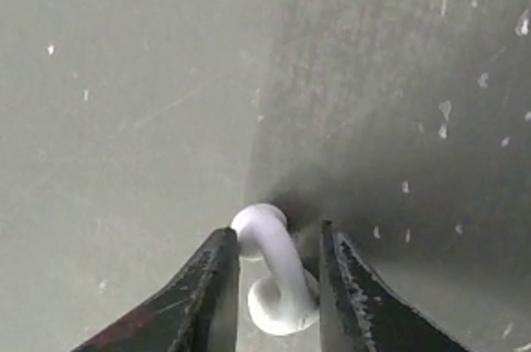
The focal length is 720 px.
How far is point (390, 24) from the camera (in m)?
0.131
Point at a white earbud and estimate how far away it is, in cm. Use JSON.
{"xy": [280, 285], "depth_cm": 15.4}
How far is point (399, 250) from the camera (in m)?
0.144
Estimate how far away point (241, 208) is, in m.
0.165
